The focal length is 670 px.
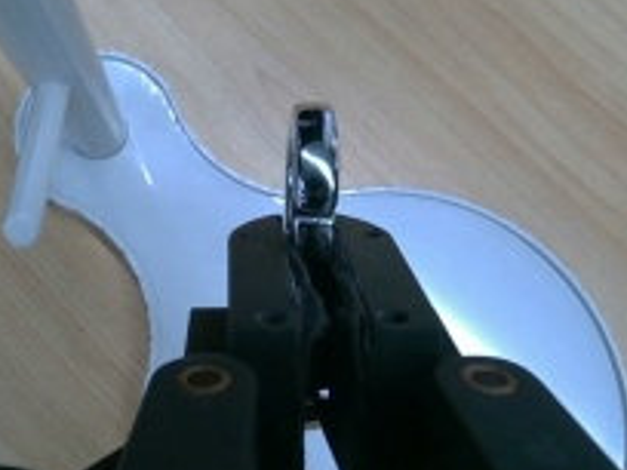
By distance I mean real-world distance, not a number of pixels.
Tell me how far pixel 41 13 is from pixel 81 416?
150 millimetres

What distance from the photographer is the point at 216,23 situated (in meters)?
0.252

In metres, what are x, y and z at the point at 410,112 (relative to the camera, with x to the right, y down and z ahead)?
(0.036, -0.047, 0.258)

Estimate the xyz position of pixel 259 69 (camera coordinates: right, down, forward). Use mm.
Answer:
(-21, -63, 252)

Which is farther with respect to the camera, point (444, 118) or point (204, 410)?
point (444, 118)

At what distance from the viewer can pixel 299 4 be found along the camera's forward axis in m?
0.257

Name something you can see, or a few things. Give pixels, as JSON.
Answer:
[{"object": "small shiny metal ring", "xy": [315, 167]}]

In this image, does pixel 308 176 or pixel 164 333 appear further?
pixel 164 333

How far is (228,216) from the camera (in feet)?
0.762

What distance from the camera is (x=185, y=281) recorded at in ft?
0.745

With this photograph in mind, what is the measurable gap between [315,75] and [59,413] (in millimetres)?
155

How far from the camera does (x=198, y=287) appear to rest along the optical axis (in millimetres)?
228

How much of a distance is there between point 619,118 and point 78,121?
0.663 feet

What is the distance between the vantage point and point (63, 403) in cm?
22.7

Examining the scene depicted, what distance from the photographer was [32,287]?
9.07 inches

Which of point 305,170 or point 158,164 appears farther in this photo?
point 158,164

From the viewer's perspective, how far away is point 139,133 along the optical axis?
0.231 meters

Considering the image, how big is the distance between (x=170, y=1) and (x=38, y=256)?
0.355 feet
